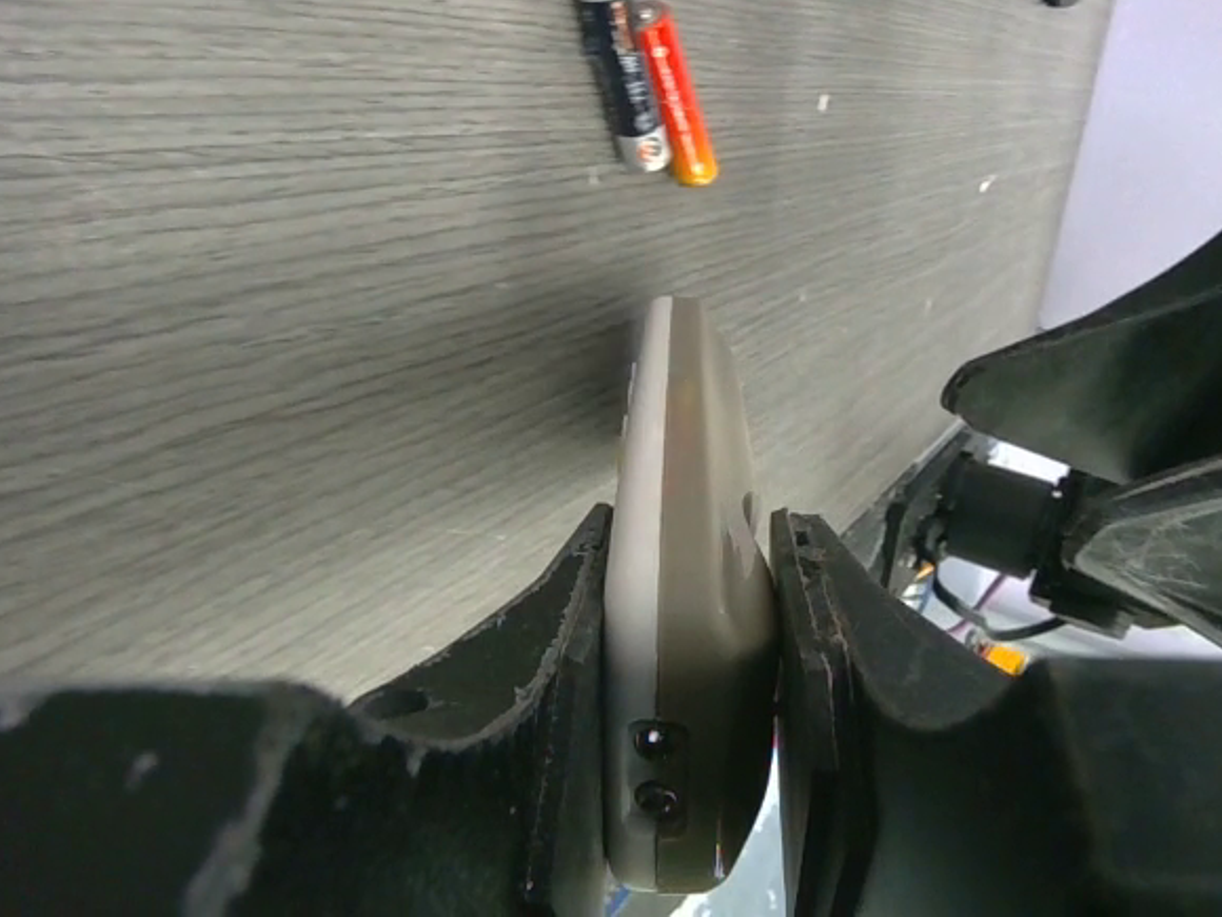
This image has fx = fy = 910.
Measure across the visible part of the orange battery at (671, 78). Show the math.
Physical span ≈ 4.1 cm
Opposite edges: (652, 4), (698, 183)
Span in the image = √((698 - 652)² + (183 - 4)²) = 185 px
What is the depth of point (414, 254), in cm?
15.3
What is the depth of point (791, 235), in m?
0.28
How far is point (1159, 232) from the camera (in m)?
0.73
